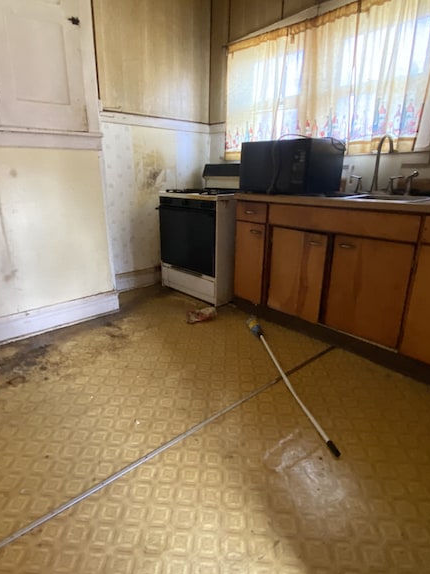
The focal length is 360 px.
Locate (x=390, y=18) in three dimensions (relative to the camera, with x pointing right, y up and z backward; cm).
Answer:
(102, 157, -214)

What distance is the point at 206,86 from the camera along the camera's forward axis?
3225 millimetres

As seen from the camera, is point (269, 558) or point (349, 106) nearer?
point (269, 558)

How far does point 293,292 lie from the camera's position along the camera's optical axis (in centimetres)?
221

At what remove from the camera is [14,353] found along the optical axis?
1998 mm

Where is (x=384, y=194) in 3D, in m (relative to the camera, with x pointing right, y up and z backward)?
(1.04, 0.57, -2.26)

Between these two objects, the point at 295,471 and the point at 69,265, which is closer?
the point at 295,471

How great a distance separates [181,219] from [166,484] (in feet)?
6.25

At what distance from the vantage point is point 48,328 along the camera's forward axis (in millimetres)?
2282

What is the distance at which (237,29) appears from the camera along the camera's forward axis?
2.92 meters

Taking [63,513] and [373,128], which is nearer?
[63,513]

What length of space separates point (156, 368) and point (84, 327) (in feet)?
2.45

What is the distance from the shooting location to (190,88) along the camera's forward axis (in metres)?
3.12

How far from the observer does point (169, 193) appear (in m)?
2.81

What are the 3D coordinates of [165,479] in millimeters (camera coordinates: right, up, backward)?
(-167, -636, -1199)

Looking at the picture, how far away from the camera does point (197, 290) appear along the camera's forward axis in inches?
108

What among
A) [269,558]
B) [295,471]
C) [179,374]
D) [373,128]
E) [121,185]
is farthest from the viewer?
[121,185]

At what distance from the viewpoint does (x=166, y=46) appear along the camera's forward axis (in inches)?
114

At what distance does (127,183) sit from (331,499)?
2530 mm

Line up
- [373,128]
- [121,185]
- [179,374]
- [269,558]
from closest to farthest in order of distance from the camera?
[269,558], [179,374], [373,128], [121,185]

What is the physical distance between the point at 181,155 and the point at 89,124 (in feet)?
3.54

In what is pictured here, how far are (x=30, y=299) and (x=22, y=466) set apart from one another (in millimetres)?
1208

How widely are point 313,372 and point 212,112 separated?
2.53 meters
